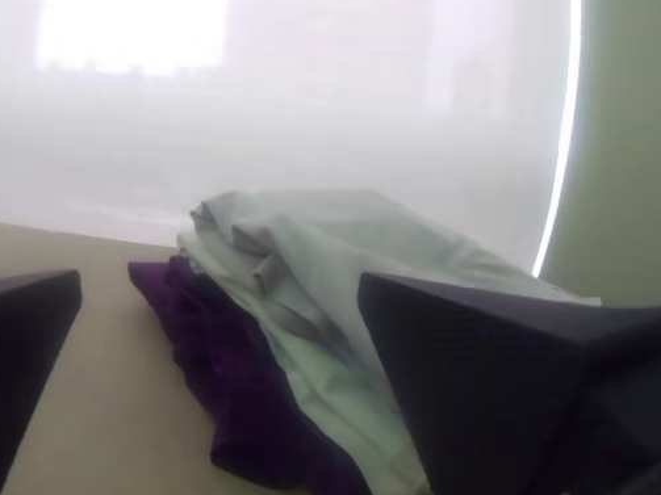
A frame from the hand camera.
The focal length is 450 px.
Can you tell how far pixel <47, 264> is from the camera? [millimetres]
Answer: 413 mm
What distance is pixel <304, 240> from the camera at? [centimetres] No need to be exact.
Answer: 25 cm
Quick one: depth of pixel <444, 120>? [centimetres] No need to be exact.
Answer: 69 cm
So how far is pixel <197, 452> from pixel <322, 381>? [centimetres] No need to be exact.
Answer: 9 cm
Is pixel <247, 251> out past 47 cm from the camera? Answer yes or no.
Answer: no
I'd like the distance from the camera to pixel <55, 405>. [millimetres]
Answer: 241 mm
